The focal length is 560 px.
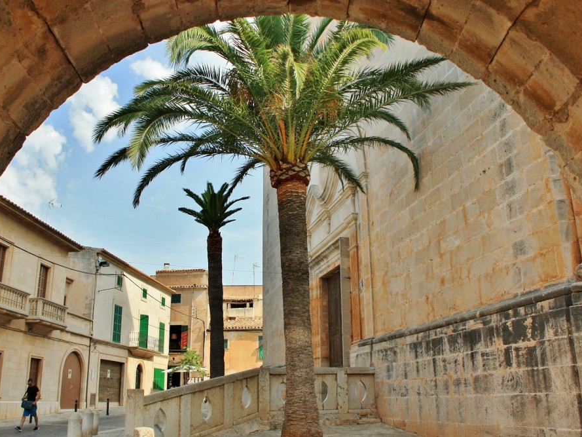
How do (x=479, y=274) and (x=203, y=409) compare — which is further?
(x=203, y=409)

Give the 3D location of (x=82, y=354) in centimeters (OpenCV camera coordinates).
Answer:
(-895, 582, 2387)

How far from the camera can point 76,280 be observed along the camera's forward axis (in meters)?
25.0

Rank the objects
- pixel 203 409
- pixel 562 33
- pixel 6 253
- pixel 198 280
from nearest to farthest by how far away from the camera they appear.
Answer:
pixel 562 33 < pixel 203 409 < pixel 6 253 < pixel 198 280

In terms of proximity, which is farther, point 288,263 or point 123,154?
point 123,154

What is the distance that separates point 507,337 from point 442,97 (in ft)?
15.0

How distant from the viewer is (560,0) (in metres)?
2.95

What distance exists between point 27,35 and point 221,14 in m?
1.09

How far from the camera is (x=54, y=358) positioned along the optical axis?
70.1ft

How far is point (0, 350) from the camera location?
1778cm

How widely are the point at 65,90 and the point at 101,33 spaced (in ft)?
1.30

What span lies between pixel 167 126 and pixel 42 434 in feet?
26.9

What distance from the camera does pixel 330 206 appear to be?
15.1m

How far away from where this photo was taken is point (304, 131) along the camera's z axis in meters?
9.50

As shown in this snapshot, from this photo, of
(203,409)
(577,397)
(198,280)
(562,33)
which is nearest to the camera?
(562,33)

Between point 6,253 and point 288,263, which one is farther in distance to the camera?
point 6,253

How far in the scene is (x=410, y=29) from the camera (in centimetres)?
344

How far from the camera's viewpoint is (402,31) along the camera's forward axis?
347cm

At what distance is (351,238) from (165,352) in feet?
85.6

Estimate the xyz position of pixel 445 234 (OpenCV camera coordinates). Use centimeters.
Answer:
(263, 28, 962)

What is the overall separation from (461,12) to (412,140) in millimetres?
8066

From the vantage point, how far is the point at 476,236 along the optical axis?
28.7 ft

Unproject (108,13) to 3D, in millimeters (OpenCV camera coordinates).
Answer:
(-1006, -1129, 3063)
